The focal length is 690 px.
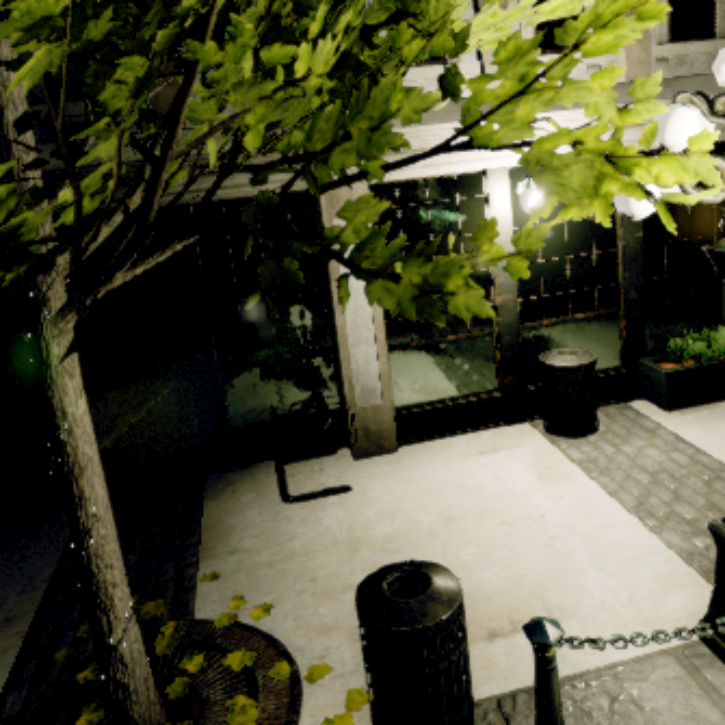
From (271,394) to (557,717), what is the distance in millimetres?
4825

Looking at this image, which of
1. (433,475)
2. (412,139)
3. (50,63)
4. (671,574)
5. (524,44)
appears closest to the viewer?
(50,63)

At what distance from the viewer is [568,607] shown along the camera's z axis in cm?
517

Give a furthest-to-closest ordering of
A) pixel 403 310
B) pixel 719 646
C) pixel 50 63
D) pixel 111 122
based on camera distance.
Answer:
pixel 719 646, pixel 403 310, pixel 111 122, pixel 50 63

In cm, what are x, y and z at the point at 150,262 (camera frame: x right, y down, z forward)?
(-102, -50, 334)

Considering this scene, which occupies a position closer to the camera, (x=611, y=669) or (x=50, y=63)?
(x=50, y=63)

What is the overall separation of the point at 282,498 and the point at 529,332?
3.33 meters

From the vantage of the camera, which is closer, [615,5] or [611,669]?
[615,5]

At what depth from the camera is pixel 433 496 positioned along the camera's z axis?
688 cm

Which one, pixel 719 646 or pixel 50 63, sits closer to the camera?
pixel 50 63

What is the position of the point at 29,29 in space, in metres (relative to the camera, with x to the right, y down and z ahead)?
(-0.78, -0.79, 1.57)

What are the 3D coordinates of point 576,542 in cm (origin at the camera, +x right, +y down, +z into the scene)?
(178, 144, 589)

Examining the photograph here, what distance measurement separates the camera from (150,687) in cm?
456

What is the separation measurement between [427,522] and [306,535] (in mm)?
1104

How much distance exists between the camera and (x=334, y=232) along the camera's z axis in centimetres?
288

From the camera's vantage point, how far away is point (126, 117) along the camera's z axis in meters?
2.31

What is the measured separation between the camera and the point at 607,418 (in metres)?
8.05

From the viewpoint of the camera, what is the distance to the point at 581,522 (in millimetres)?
6148

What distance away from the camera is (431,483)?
23.4ft

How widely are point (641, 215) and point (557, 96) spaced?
120cm

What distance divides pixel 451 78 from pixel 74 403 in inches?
107

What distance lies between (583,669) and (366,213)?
134 inches

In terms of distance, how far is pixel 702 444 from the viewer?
7182 mm
